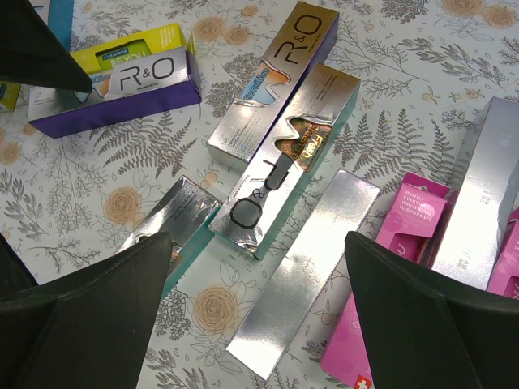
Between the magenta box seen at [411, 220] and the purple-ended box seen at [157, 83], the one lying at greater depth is the purple-ended box.
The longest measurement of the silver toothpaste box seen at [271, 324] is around 6.4 inches.
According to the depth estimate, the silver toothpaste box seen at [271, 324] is 9.1 inches from the camera.
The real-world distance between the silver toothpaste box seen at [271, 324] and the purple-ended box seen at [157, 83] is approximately 10.1 inches.
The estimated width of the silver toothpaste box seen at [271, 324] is 1.4 inches.
